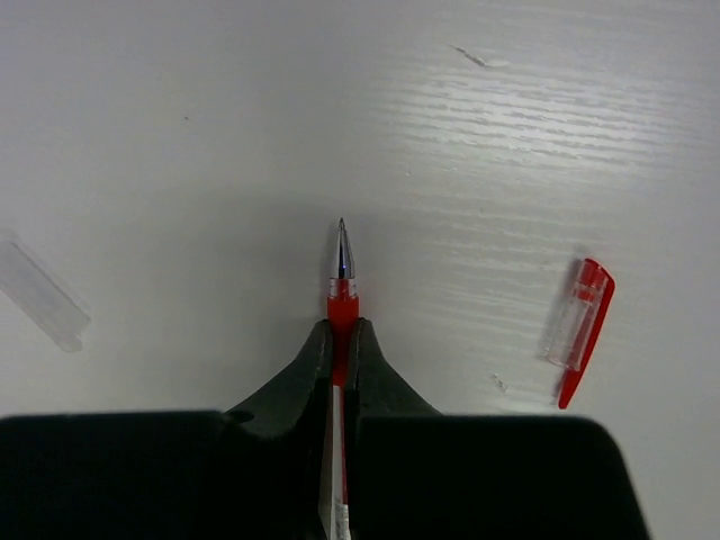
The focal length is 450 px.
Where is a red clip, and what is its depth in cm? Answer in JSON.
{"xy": [581, 320], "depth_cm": 14.9}
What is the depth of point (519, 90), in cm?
13.8
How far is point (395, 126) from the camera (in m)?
0.142
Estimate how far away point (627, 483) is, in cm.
3.1
